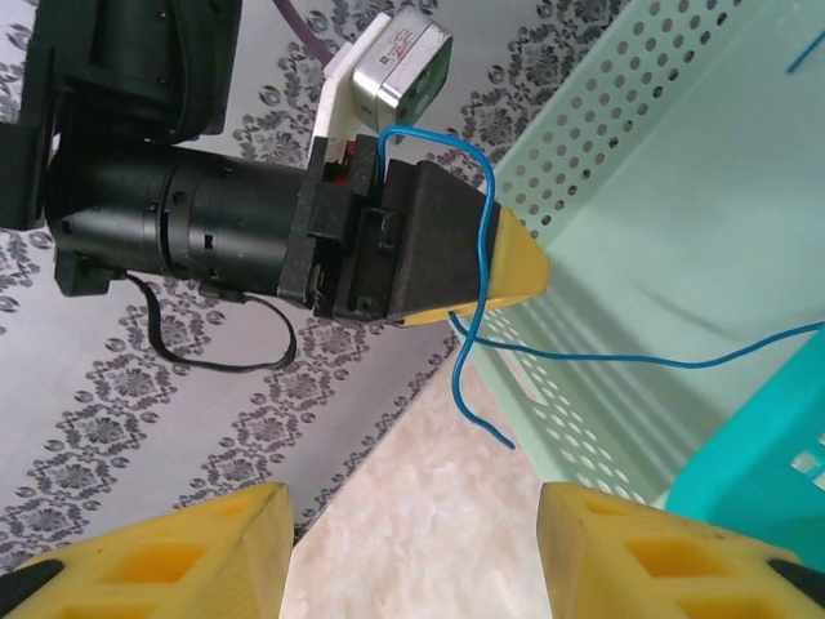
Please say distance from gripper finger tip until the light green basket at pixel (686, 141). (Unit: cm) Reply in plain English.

I estimate 35.7 cm.

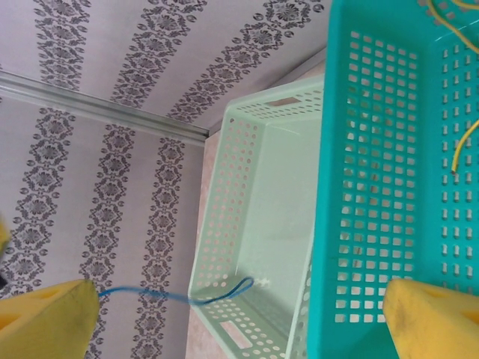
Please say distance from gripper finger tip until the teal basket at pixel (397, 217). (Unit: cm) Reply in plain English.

I estimate 21.3 cm.

